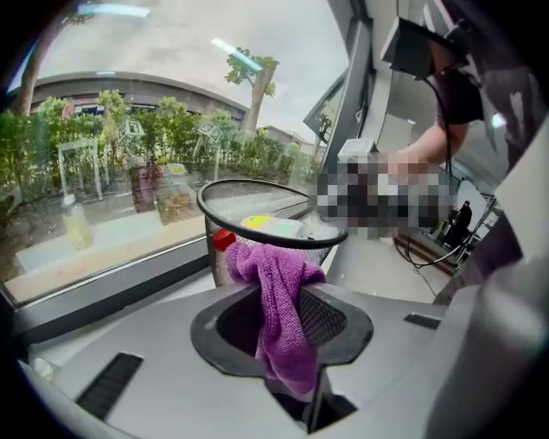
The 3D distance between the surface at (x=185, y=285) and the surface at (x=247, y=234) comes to 12 inches.
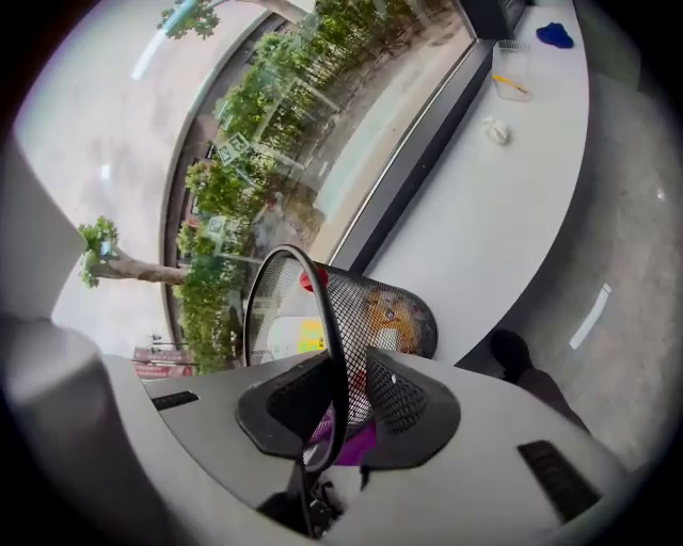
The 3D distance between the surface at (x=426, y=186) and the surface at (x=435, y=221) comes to 4 inches.
